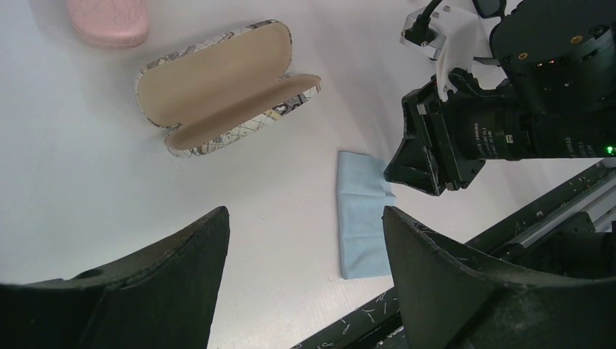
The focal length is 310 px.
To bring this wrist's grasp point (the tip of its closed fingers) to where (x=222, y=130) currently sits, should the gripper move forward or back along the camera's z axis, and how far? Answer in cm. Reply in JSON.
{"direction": "forward", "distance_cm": 10.8}

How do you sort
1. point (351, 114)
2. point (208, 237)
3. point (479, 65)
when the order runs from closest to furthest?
point (208, 237) < point (351, 114) < point (479, 65)

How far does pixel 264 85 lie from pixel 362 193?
0.522 ft

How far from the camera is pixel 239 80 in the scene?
314 millimetres

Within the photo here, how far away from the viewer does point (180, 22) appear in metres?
0.314

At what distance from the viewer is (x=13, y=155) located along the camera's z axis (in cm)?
23.9

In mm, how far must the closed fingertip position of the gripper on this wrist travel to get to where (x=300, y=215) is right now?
171

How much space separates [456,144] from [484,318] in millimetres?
228

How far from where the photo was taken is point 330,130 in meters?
0.355

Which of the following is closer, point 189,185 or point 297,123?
point 189,185

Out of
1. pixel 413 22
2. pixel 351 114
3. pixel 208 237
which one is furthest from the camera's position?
pixel 351 114

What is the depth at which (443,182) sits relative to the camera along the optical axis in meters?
0.293

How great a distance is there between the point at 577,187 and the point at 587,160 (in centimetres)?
7.1

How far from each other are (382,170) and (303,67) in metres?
0.151

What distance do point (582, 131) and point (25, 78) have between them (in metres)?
0.413

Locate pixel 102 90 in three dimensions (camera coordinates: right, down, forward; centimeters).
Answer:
(-18.3, -7.6, 27.3)

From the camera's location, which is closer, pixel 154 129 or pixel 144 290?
pixel 144 290

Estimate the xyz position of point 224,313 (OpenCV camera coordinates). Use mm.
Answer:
(-76, 119, 272)

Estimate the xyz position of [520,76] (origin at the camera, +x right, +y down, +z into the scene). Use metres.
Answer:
(0.119, -0.057, 0.176)

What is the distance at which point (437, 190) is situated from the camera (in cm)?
29.5

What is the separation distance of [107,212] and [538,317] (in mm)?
288

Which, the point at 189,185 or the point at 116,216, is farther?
the point at 189,185

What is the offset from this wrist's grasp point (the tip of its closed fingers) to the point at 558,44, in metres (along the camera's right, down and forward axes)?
(0.127, -0.084, 0.007)

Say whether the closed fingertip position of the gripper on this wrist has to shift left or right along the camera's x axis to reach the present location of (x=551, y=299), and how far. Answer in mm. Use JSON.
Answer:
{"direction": "right", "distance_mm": 39}

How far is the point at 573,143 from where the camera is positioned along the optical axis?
20.6 centimetres

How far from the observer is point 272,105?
0.280 meters

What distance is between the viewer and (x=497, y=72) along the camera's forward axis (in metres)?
0.503
